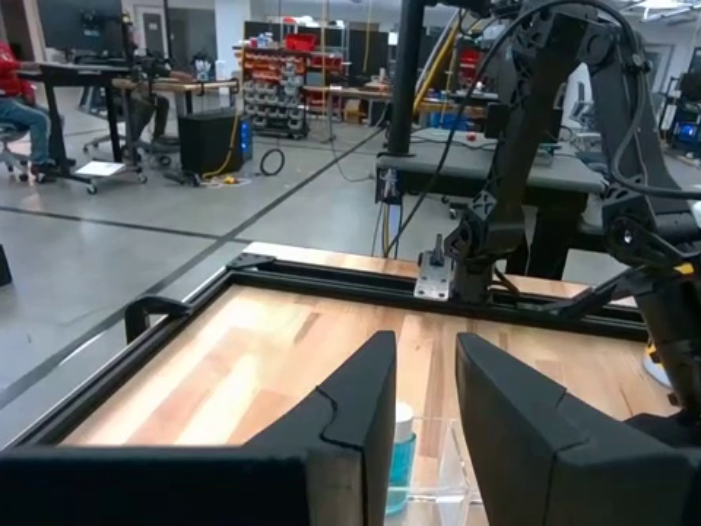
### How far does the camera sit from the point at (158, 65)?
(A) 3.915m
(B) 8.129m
(A)

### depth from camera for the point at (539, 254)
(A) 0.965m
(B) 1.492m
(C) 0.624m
(A)

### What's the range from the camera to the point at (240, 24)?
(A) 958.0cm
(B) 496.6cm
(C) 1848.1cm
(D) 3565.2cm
(B)

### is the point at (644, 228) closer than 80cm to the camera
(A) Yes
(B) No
(A)

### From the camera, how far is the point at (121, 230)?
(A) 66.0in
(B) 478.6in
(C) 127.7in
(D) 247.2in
(C)

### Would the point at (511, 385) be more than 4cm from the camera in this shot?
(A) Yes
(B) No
(A)

